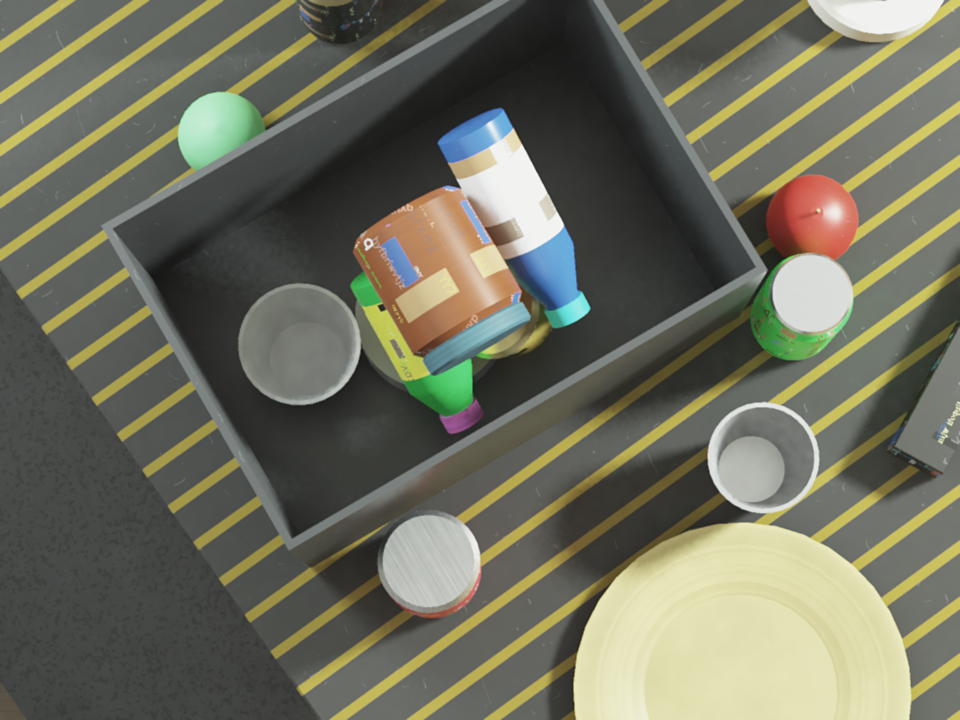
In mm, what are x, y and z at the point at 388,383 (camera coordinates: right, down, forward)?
(-70, 18, 2059)

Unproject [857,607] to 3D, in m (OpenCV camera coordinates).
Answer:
(0.284, 0.186, 2.024)

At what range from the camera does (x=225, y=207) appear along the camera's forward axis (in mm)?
1984

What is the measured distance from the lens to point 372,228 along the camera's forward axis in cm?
185.2

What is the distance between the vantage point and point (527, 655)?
80.10 inches

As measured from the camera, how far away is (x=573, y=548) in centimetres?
204.5

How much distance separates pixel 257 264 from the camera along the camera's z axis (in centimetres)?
207.2

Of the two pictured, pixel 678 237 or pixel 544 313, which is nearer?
pixel 544 313

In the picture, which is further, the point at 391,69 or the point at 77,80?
the point at 77,80

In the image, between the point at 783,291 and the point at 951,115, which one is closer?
the point at 783,291

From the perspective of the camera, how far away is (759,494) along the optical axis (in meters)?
2.045

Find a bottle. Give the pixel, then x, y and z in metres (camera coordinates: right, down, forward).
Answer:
(516, 212), at (0.026, -0.103, 1.881)

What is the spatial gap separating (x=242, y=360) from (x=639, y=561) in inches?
13.20

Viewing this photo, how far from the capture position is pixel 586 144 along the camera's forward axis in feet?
6.833

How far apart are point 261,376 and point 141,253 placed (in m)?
0.129

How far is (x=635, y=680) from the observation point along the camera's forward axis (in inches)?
79.73

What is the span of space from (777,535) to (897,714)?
0.160m

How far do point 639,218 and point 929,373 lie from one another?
9.89 inches

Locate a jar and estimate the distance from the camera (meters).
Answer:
[441,279], 1.836 meters
